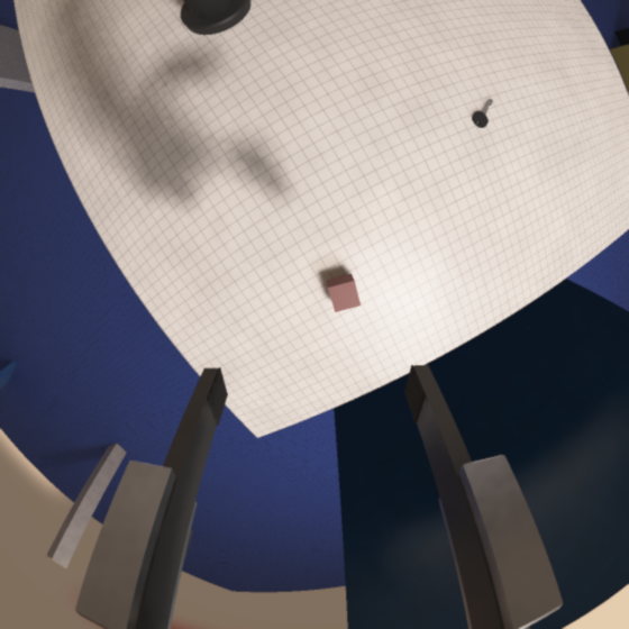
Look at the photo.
Question: Is the cube located at column 343, row 292 more distant from the camera than 13cm?
Answer: yes

Question: Please estimate how far the surface at column 284, row 191 lies from the key located at column 482, row 116. Answer in cm.
Answer: about 27.2cm

Question: Let me know the depth of the key located at column 482, row 116. Answer in cm.
Answer: about 25.3cm

Question: Give me the depth of the surface at column 58, row 409. Answer in cm.
Answer: about 149.6cm

Question: Distance of the surface at column 284, row 191 from the lens (cm)?
Answer: about 30.4cm

